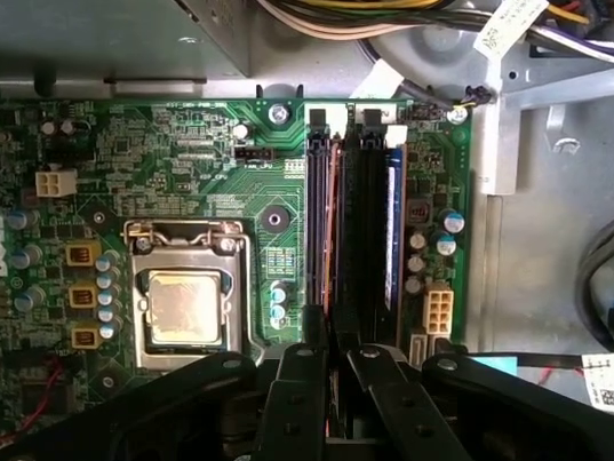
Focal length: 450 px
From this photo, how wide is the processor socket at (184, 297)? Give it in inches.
approximately 1.2 inches
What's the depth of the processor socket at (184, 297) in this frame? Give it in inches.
approximately 7.5 inches
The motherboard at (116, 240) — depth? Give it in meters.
approximately 0.192 meters
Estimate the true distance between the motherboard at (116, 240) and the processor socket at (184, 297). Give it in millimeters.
approximately 38 millimeters
